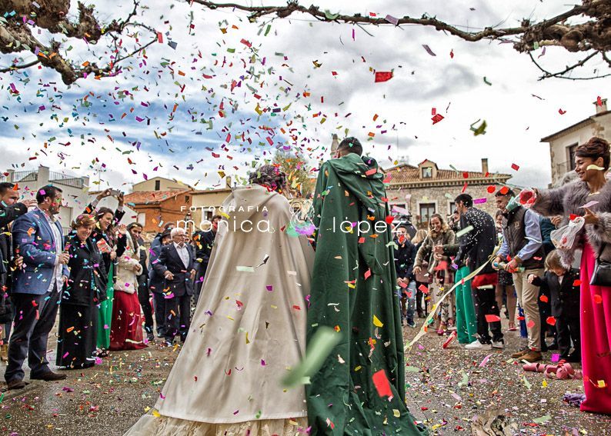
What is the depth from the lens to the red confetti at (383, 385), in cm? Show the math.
Edge pixels: (377, 371), (388, 397)
Physical size across the view ≈ 21.0 cm
Size in pixels = √((388 - 377)² + (397 - 371)²) = 28 px
Focal length ≈ 470 px
Distance from the camera = focal length × physical size / size in pixels = 470 × 21.0 / 28 = 352.5 cm
